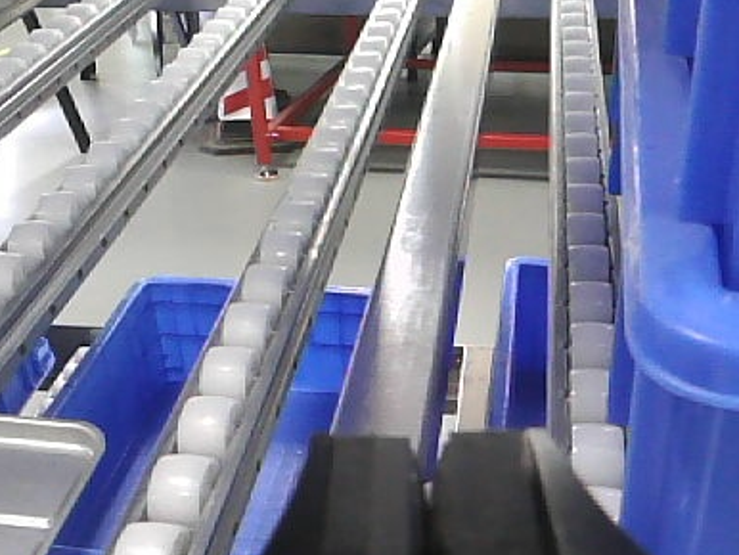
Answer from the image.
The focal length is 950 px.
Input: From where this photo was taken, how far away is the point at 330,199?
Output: 60.1 cm.
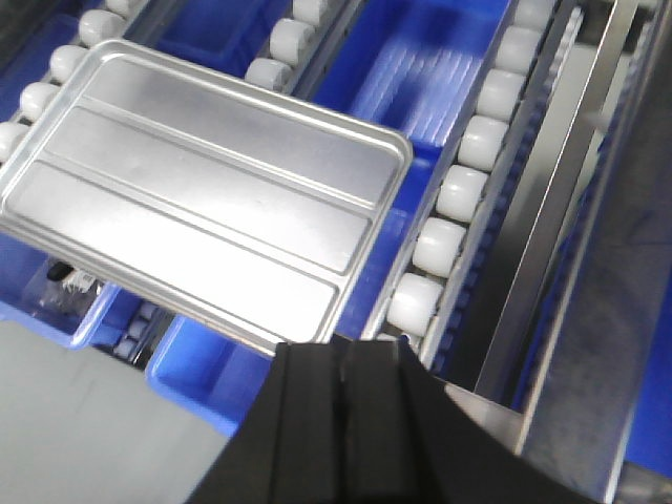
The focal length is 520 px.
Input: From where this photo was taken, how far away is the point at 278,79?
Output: 36.9 cm.
